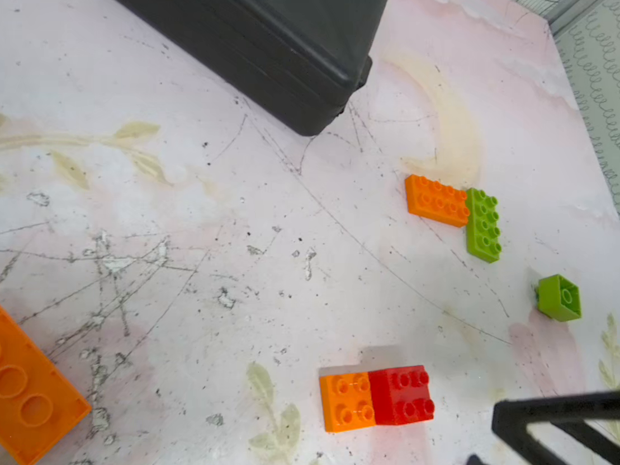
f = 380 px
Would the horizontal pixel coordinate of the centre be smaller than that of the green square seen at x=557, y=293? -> yes
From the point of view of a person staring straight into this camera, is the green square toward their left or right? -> left
